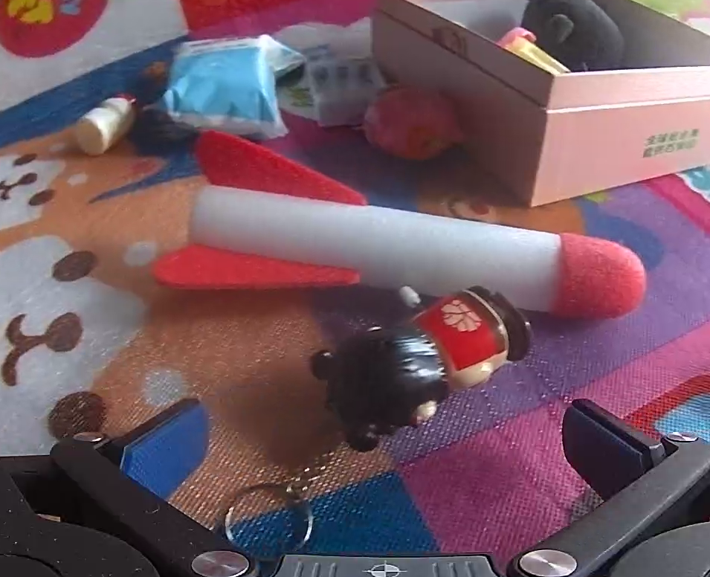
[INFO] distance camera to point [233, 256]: 195 mm.
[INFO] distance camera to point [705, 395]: 170 mm.
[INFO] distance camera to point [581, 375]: 182 mm.
